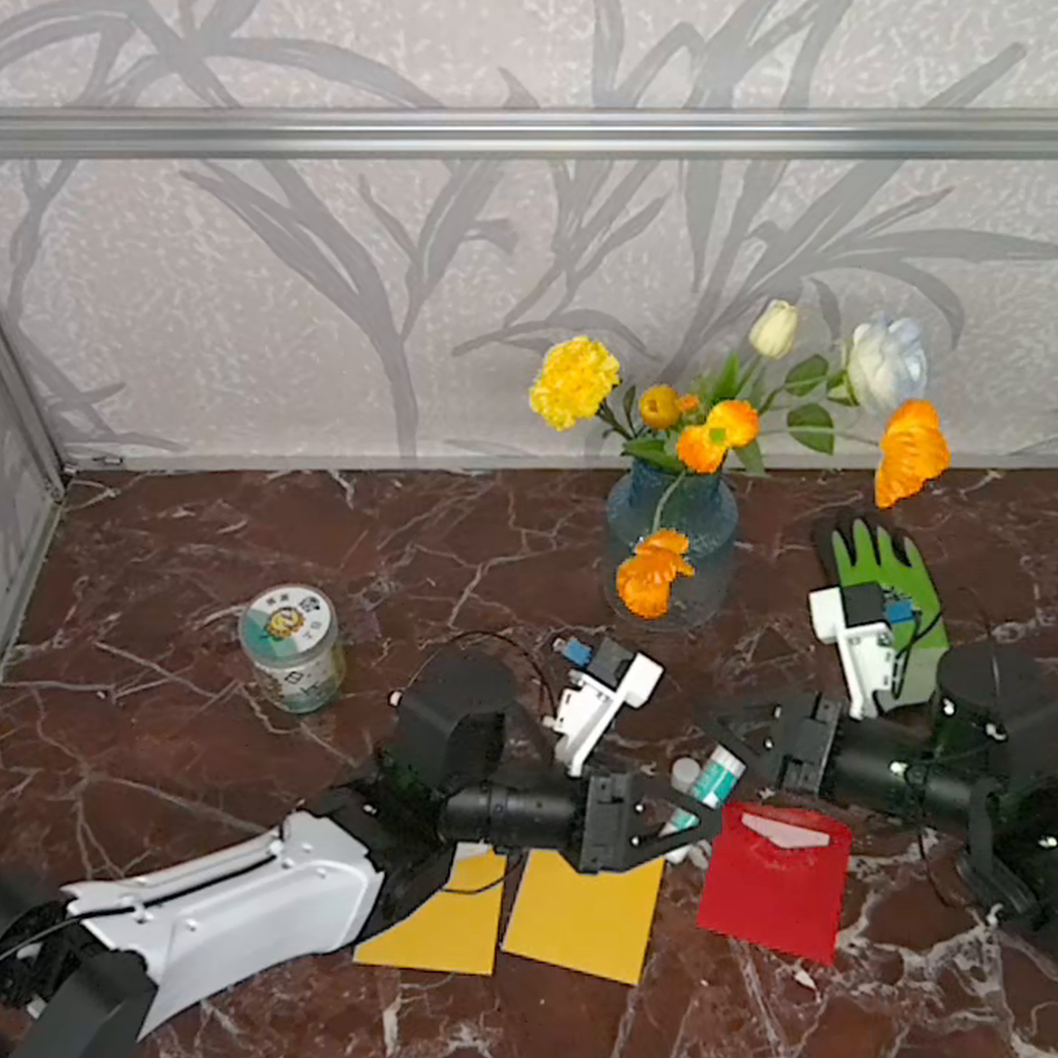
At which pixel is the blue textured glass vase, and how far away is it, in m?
(700, 506), 1.014 m
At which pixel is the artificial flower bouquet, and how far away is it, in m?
(880, 391), 0.832 m
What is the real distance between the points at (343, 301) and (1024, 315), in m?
0.674
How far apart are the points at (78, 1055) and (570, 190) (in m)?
0.817
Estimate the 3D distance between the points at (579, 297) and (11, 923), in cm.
81.0
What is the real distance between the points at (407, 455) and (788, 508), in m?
0.421
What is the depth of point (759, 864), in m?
0.938
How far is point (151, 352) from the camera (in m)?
1.158
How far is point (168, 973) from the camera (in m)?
0.490
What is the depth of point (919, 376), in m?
0.839
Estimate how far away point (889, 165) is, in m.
1.019
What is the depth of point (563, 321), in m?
1.141
